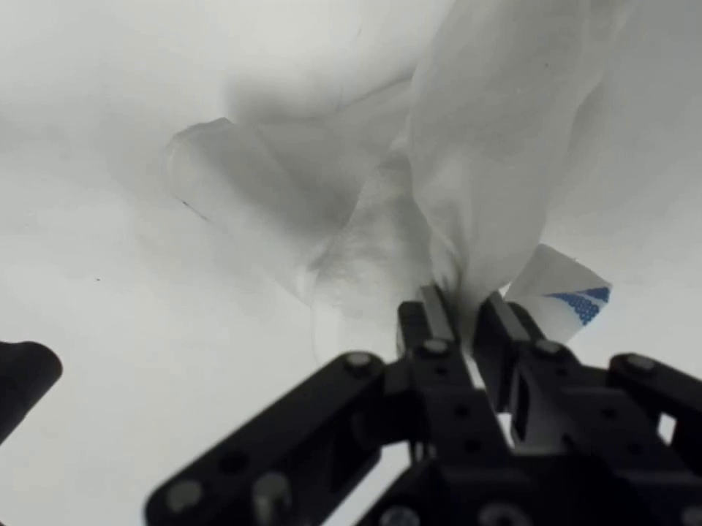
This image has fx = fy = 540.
**From this vantage point, how far off is the towel at (502, 139)?**
16.3cm

**From this vantage point, how far off is the surface at (375, 52)?**
32.9cm

**From this vantage point, how far off is the surface at (627, 138)?**
32.8cm

**From this vantage point, how far off is the surface at (698, 306)?**
37.1cm

